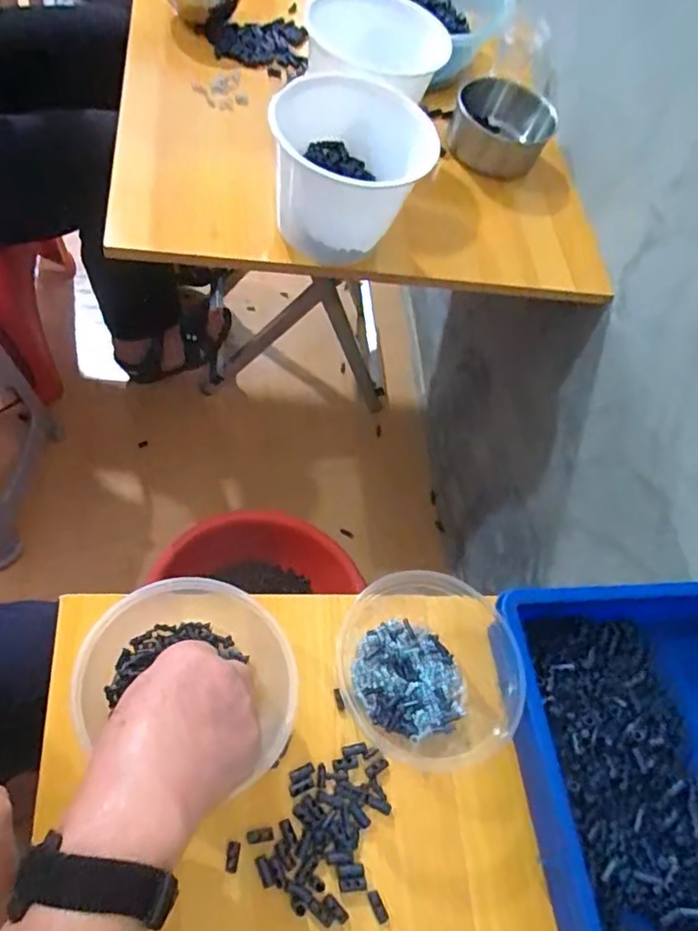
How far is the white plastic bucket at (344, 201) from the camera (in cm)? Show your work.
Edges: (344, 73), (344, 264)
True size ~ 20.8 cm
Apparent size = 264 - 73 = 191 px
Focal length ~ 570 px
Depth = focal length * true size / apparent size = 570 * 20.8 / 191 = 62.1 cm
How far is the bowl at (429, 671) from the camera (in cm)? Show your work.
Edges: (429, 571), (429, 772)
True size ~ 15.0 cm
Apparent size = 772 - 571 = 201 px
Depth = focal length * true size / apparent size = 570 * 15.0 / 201 = 42.5 cm
